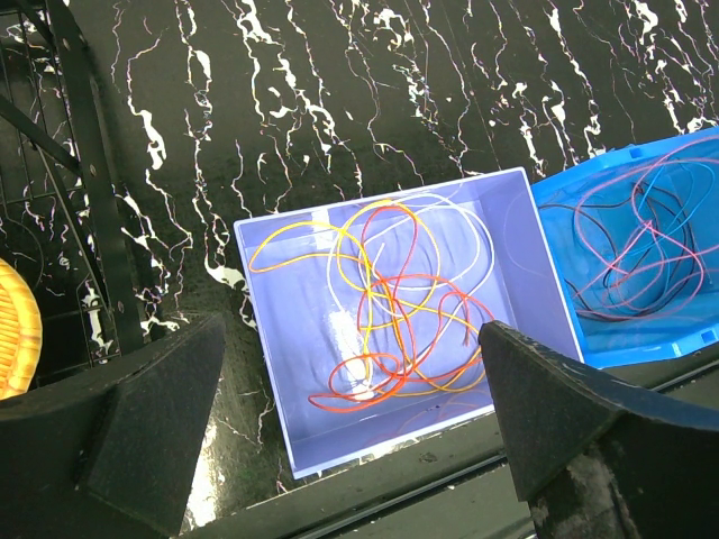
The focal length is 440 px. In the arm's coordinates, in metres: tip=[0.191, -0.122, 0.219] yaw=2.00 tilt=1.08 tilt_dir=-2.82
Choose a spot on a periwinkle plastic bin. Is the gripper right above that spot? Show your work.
Periwinkle plastic bin: pixel (306, 334)
Spot straight below the gripper: (302, 347)
Gap right in the picture ≈ 0.002 m
Gap up in the picture ≈ 0.011 m
Picture right, in the arm's axes = (cos(yaw), sin(yaw)) = (cos(2.00), sin(2.00)) = (-0.416, 0.909)
Picture up, in the arm's axes = (-sin(yaw), cos(yaw)) = (-0.909, -0.416)
Move = gap right × picture right + gap up × picture up = 0.002 × (-0.416, 0.909) + 0.011 × (-0.909, -0.416) = (-0.011, -0.003) m
New position = tip + move = (0.191, -0.122) + (-0.011, -0.003) = (0.180, -0.125) m
Length of the move = √((-0.011)² + (-0.003)²) = 0.011 m
Lined up (within 0.02 m)? 0.011 < 0.02, so yes
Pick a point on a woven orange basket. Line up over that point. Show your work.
Woven orange basket: pixel (20, 326)
Spot straight below the gripper: (302, 347)
Gap right in the picture ≈ -0.172 m
Gap up in the picture ≈ 0.006 m
Picture right, in the arm's axes = (cos(yaw), sin(yaw)) = (cos(2.00), sin(2.00)) = (-0.416, 0.909)
Picture up, in the arm's axes = (-sin(yaw), cos(yaw)) = (-0.909, -0.416)
Move = gap right × picture right + gap up × picture up = -0.172 × (-0.416, 0.909) + 0.006 × (-0.909, -0.416) = (0.066, -0.159) m
New position = tip + move = (0.191, -0.122) + (0.066, -0.159) = (0.257, -0.281) m
Length of the move = √(0.066² + (-0.159)²) = 0.172 m
Already lined up (within 0.02 m)? 0.172 ≥ 0.02, so no
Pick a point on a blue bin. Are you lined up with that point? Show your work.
Blue bin: pixel (665, 325)
Spot straight below the gripper: (302, 347)
Gap right in the picture ≈ 0.288 m
Gap up in the picture ≈ 0.022 m
Picture right, in the arm's axes = (cos(yaw), sin(yaw)) = (cos(2.00), sin(2.00)) = (-0.416, 0.909)
Picture up, in the arm's axes = (-sin(yaw), cos(yaw)) = (-0.909, -0.416)
Move = gap right × picture right + gap up × picture up = 0.288 × (-0.416, 0.909) + 0.022 × (-0.909, -0.416) = (-0.140, 0.253) m
New position = tip + move = (0.191, -0.122) + (-0.140, 0.253) = (0.051, 0.131) m
Length of the move = √((-0.140)² + 0.253²) = 0.289 m
Lined up (within 0.02 m)? 0.289 ≥ 0.02, so no
